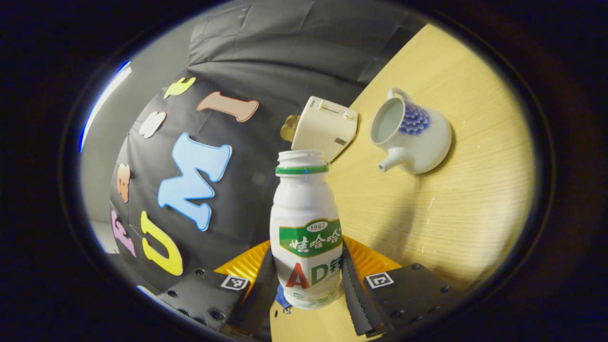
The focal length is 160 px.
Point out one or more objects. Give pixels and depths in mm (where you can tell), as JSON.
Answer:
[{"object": "toaster", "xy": [324, 128], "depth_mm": 405}, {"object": "table", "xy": [465, 199]}, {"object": "teapot", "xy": [413, 137]}, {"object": "water bottle", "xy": [306, 228]}]

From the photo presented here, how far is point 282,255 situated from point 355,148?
395 millimetres

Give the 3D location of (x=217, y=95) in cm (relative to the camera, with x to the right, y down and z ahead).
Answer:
(-46.0, -45.6, 58.6)

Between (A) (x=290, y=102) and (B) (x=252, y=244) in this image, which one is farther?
(A) (x=290, y=102)

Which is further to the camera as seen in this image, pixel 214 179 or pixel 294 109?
pixel 294 109

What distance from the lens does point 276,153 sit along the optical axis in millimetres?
585

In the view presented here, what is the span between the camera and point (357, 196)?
306mm

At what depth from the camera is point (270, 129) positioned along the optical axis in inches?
23.67

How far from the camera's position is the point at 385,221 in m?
0.18

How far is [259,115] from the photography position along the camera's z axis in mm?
604

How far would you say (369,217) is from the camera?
0.736ft

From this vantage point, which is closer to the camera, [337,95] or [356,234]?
[356,234]

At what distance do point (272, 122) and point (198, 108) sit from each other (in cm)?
41.1

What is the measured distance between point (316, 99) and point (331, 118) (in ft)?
0.30

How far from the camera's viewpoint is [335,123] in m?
0.40

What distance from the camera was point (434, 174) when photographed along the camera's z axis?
4.99 inches

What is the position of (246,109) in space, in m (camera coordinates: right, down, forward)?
(-0.278, -0.334, 0.605)

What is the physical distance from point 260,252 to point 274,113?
64.9 centimetres
